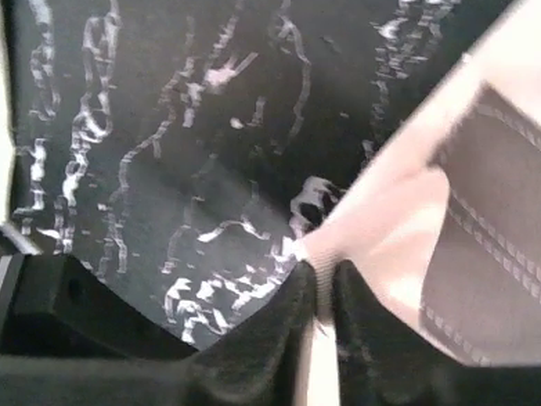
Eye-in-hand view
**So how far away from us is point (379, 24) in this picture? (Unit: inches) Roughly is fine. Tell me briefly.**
The camera is separated from point (379, 24) by 9 inches.

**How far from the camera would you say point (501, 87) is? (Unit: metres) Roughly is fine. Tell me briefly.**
Point (501, 87) has a depth from the camera of 0.20 metres.

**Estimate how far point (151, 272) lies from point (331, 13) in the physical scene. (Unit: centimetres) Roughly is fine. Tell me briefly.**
The straight-line distance between point (331, 13) and point (151, 272) is 21 centimetres.

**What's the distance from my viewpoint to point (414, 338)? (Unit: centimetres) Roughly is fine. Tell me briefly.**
The distance from the camera to point (414, 338) is 9 centimetres.

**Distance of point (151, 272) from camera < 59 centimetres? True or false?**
true

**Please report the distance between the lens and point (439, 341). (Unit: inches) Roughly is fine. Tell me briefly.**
Along the camera's viewing axis, point (439, 341) is 10 inches out.

